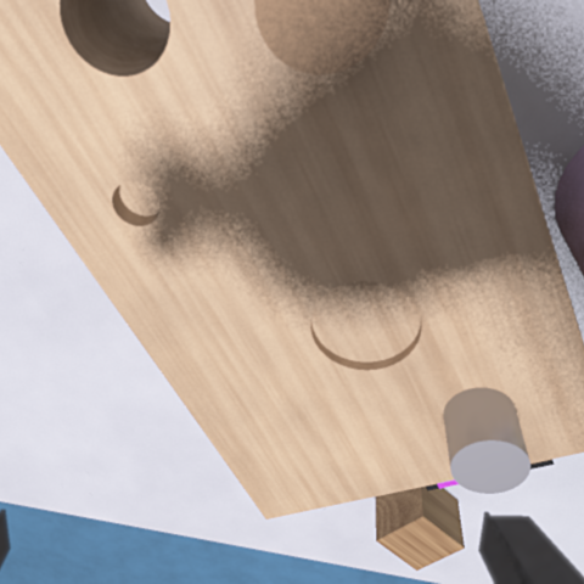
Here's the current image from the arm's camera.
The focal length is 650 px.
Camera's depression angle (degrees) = 57
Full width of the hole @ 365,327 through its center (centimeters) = 3.5
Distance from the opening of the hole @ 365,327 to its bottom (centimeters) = 0.4
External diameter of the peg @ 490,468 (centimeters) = 2.4
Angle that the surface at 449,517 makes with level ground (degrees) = 90
